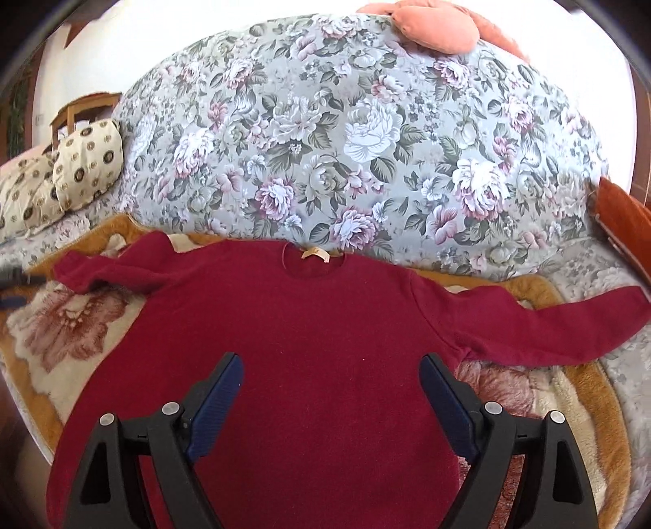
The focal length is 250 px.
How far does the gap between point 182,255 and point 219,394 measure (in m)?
0.366

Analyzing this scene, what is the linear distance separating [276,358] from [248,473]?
4.40 inches

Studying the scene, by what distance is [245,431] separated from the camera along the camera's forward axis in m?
0.161

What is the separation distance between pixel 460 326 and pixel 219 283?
12.24 inches

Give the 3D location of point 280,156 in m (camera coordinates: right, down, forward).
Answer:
(-0.088, -0.249, 0.420)

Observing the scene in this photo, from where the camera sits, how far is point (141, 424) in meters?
0.058

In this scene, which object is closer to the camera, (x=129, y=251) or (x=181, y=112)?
(x=129, y=251)

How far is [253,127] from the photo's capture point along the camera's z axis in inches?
16.67

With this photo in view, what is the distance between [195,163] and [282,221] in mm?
261

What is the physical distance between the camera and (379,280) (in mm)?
356

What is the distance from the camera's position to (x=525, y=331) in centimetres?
25.9

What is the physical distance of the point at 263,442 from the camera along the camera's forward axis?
15.7 centimetres

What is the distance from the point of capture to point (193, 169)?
45.0cm

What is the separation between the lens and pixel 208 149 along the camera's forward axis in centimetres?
44.4

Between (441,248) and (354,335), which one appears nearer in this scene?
(354,335)

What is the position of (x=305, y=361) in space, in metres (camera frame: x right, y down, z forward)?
(-0.020, 0.067, 0.227)

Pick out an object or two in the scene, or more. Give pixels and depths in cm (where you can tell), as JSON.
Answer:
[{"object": "plush flower-patterned blanket", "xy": [81, 330]}, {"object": "red sweater", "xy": [309, 346], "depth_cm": 24.3}, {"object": "floral sofa", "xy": [366, 134], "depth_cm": 39.3}, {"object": "patterned cream pillow", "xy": [81, 163]}]

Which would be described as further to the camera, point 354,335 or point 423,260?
point 423,260
